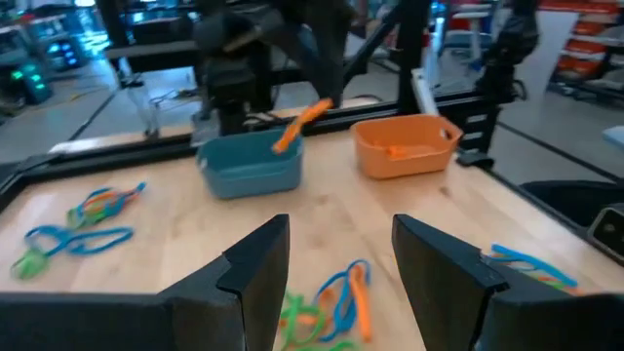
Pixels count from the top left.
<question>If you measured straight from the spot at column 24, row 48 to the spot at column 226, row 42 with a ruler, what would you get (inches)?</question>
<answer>204.2 inches</answer>
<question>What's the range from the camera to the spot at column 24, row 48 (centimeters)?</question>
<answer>382.7 centimeters</answer>
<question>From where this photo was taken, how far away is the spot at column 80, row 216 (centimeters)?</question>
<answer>42.4 centimeters</answer>
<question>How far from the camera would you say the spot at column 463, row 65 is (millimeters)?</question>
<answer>3296 millimeters</answer>
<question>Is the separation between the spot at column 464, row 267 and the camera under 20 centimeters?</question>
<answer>yes</answer>
